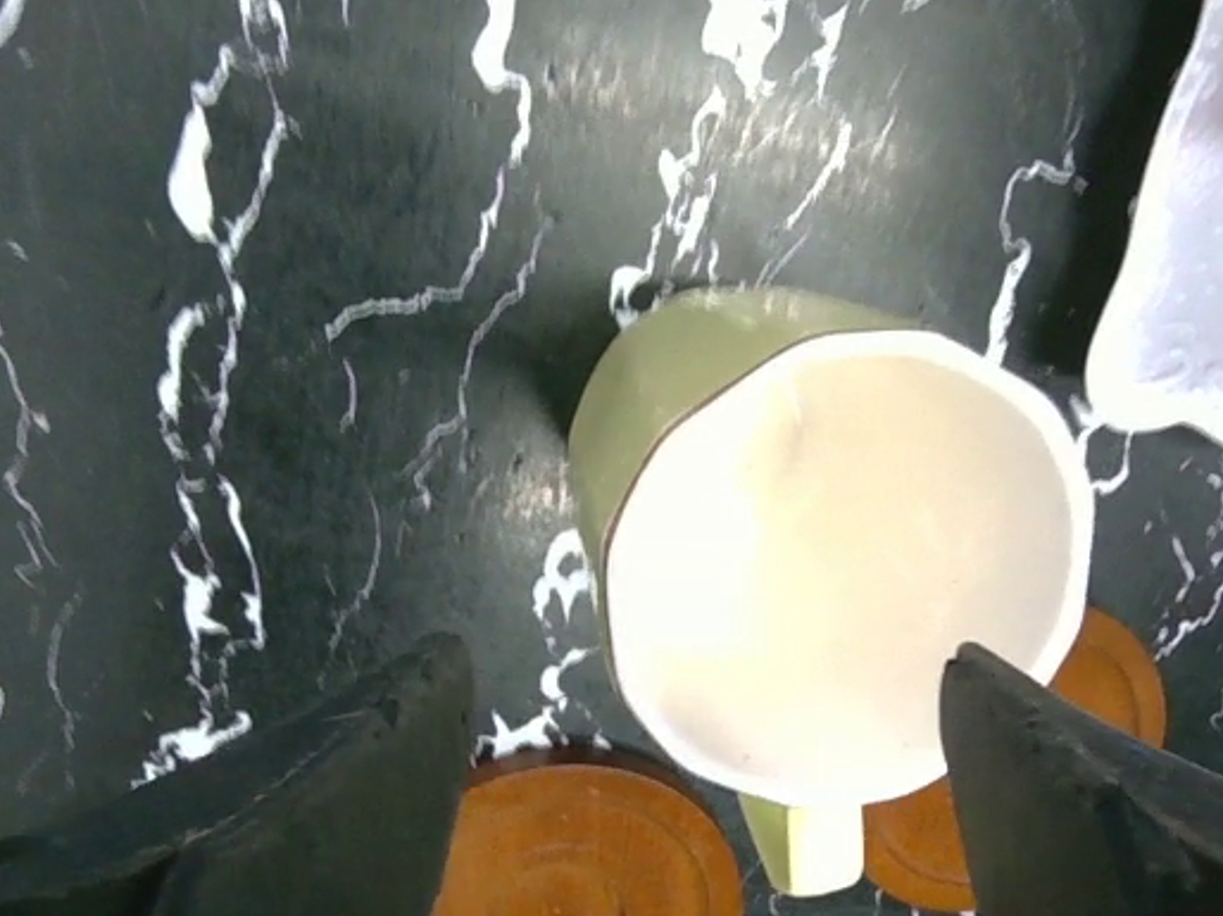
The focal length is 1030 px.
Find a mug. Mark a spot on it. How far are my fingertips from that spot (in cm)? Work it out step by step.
Where the fingertips would meet: at (702, 653), depth ≈ 14.9 cm
Mug: at (936, 538), depth ≈ 19.9 cm
Forward = object depth − fingertip depth = 19.9 − 14.9 = 5.0 cm
Right of the fingertips ≈ 4.4 cm
Down from the fingertips ≈ -1.6 cm
Total distance = √(forward² + right² + down²) = √(5.0² + 4.4² + (-1.6)²) = 6.8 cm
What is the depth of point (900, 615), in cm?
20.0
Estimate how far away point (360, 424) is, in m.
0.248
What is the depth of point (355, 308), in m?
0.239
